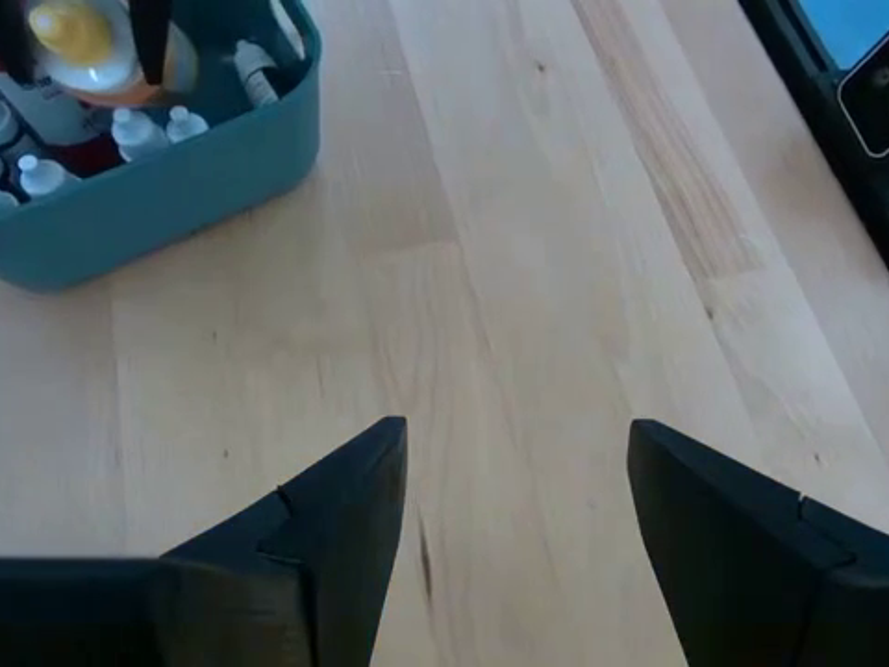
Question: What's the approach distance from the fingertips to the yellow cap at pixel [71, 26] in centimeters? Tell me briefly.
Answer: Still 7.1 cm.

Question: For alignment with the yellow cap at pixel [71, 26], would you move the gripper left or right? Tell me briefly.
Answer: Left, judging by the image.

Question: I'm the arm. In my wrist camera, how far is the yellow cap at pixel [71, 26] above or below where I'm pointing in centimeters? Answer in a sentence.
Answer: I'd say 7.8 cm up.

